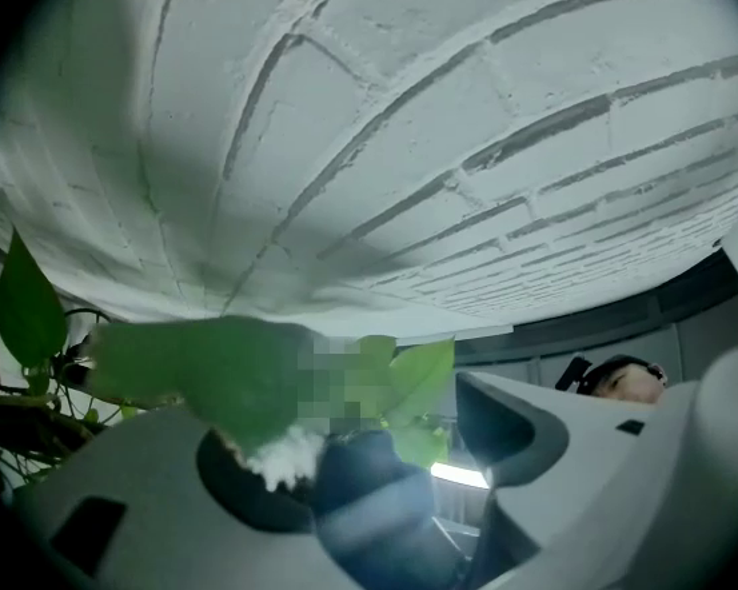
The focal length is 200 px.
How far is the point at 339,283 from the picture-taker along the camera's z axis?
367 mm

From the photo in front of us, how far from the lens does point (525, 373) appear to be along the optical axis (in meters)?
1.617

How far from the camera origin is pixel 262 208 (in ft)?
0.555

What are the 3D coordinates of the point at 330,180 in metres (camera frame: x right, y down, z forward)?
(-0.032, -0.088, 0.142)

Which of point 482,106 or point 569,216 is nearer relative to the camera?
point 482,106

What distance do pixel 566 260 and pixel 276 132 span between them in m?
0.472

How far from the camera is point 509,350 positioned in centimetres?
195.5

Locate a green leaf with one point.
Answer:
(230, 367)

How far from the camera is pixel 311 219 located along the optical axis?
0.616ft

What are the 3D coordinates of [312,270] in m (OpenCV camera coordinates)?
(-0.087, -0.038, 0.307)

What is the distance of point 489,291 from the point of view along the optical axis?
1.494 feet

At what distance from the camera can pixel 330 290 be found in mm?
403

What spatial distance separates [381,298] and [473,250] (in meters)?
0.257

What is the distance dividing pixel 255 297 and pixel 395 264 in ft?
1.119

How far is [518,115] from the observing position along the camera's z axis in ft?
0.249

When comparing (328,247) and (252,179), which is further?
(328,247)

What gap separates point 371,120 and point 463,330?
188.6 cm

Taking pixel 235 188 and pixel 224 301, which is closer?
pixel 235 188
